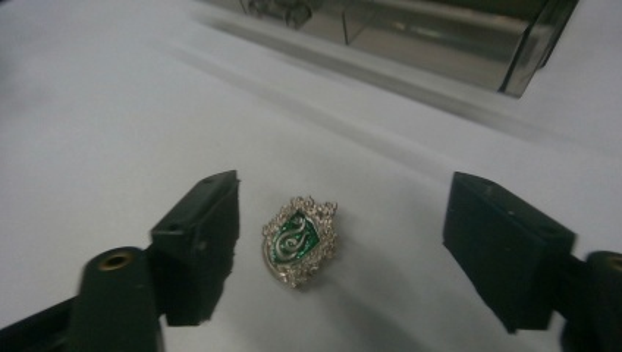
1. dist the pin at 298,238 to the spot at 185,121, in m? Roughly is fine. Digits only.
0.12
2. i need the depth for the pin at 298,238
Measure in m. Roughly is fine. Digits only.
0.13
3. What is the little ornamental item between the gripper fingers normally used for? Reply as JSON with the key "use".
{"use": "worn on clothing as decoration"}
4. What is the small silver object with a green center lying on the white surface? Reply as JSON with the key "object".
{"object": "decorative pin"}
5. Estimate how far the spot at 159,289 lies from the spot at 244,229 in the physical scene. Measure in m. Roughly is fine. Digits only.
0.08
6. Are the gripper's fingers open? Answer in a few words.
Yes, they are open.
